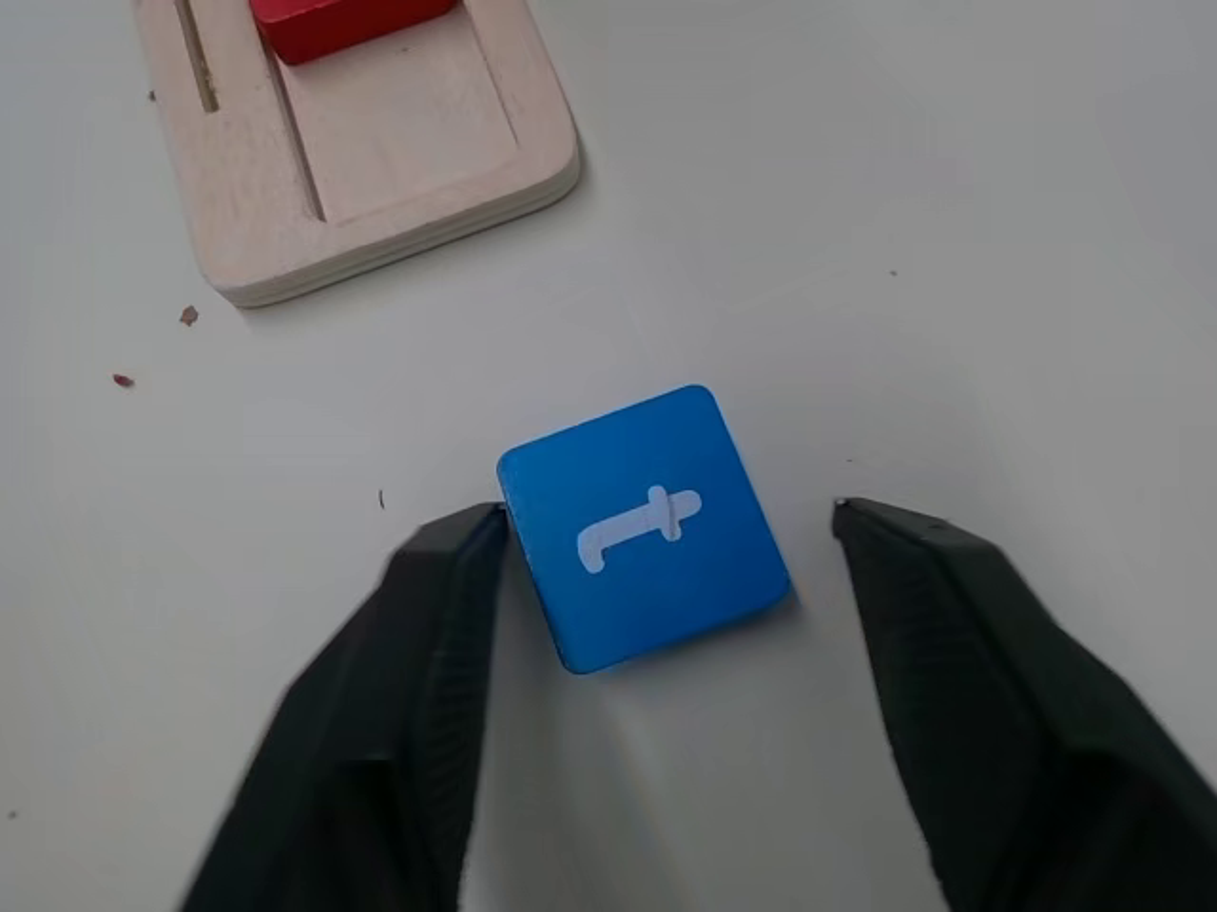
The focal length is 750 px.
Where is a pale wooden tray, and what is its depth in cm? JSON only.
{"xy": [328, 170], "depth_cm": 12.4}
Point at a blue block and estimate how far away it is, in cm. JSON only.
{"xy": [649, 542], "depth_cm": 9.6}
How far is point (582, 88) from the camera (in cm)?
13.1
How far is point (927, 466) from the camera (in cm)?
11.2
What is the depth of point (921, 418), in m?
0.11
